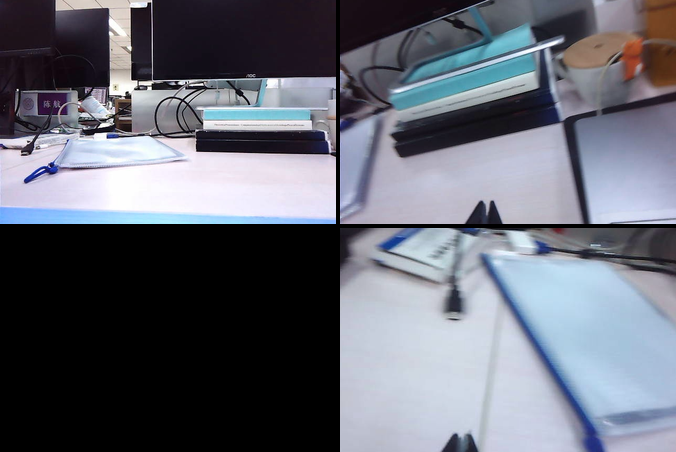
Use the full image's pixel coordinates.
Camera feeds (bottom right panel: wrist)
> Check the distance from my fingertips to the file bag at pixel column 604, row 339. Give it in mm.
I'd put it at 327 mm.
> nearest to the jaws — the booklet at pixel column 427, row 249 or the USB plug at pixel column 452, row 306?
The USB plug is the nearer one.
